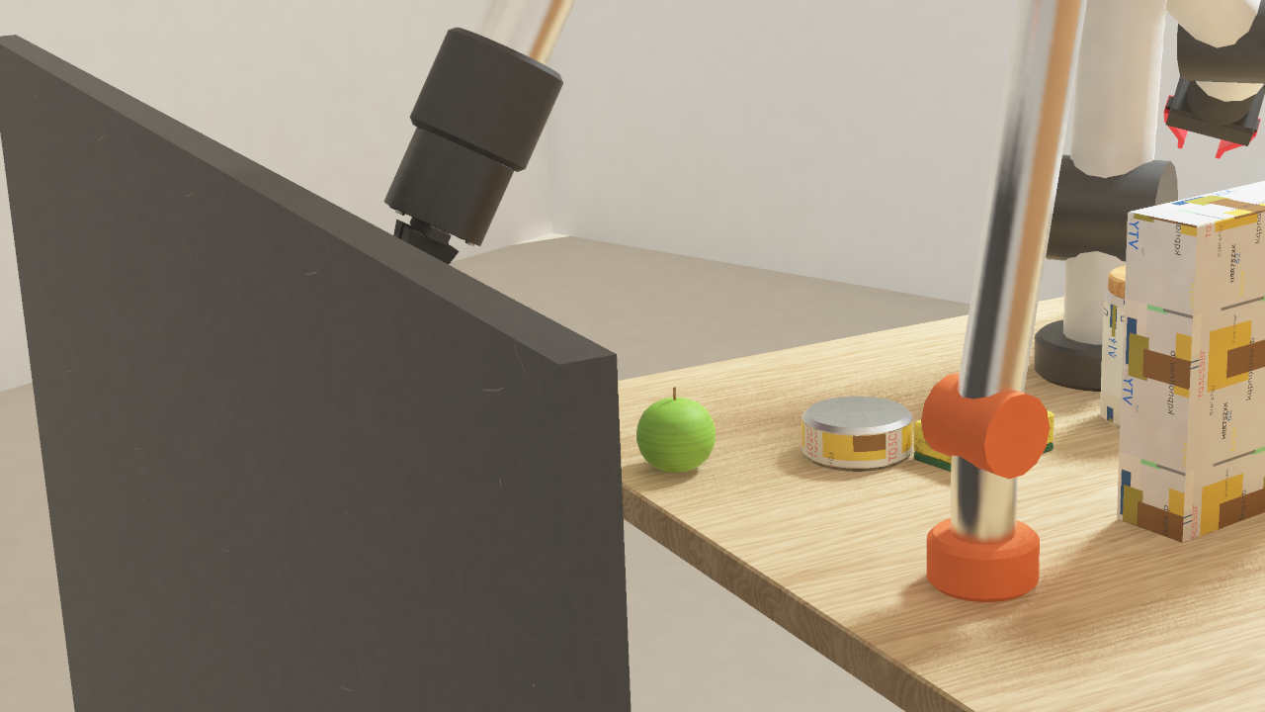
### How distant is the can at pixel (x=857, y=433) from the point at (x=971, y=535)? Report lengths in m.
0.24

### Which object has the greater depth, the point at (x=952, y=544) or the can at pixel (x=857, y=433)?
can at pixel (x=857, y=433)

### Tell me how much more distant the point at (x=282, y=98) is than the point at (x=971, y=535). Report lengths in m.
4.27

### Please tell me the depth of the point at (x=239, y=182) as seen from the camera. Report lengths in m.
0.91

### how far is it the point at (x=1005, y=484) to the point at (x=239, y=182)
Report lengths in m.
0.57

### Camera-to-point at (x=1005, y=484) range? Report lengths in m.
1.27

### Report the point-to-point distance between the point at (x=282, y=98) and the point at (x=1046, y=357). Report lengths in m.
4.13

